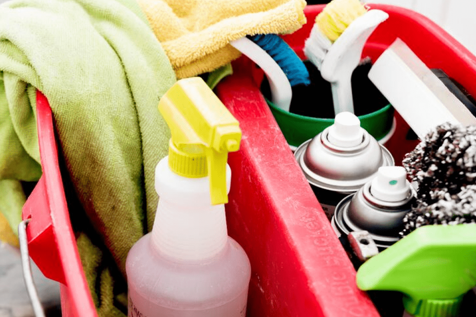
The distance between the lens and the yellow cleaning rag at [215, 19] is 38 inches.
Between the yellow spray nozzle at [200, 133] and the scrub brush at [341, 44], the one that comes first in depth is the yellow spray nozzle.
